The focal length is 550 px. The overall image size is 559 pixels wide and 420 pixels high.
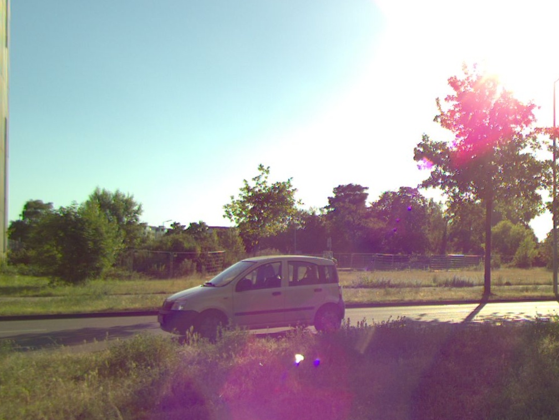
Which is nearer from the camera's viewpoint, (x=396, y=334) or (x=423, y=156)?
(x=396, y=334)

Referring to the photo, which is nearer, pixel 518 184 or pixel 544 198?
pixel 518 184

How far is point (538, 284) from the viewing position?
1037 inches

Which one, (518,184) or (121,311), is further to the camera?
(518,184)

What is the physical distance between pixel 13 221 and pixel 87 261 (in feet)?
79.1

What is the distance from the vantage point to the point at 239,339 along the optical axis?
693 cm

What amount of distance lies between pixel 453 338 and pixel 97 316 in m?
10.2

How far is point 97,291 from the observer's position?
19659 mm

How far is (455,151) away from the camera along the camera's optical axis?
22147 millimetres

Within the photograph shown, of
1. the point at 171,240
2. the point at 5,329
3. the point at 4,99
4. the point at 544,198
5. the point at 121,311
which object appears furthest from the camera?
the point at 171,240

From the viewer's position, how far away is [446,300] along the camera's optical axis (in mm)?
19509

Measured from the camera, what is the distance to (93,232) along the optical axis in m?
28.8

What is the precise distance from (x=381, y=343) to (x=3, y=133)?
123 ft

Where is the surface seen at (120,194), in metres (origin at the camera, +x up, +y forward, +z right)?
(1.94, 81.17, -21.41)

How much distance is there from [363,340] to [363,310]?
12.8 feet

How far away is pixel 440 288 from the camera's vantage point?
78.4 ft

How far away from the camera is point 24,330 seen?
12309mm

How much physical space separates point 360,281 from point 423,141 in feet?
41.2

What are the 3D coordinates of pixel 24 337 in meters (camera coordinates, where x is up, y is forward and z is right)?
(-2.28, 10.97, -4.61)

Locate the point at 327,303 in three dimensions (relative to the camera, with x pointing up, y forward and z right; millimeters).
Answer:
(-1745, 10532, 947)

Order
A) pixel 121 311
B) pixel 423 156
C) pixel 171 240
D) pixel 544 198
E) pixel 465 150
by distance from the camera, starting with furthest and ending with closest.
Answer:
pixel 171 240, pixel 544 198, pixel 423 156, pixel 465 150, pixel 121 311

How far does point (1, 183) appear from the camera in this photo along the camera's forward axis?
3849 cm

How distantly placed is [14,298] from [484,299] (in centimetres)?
1631
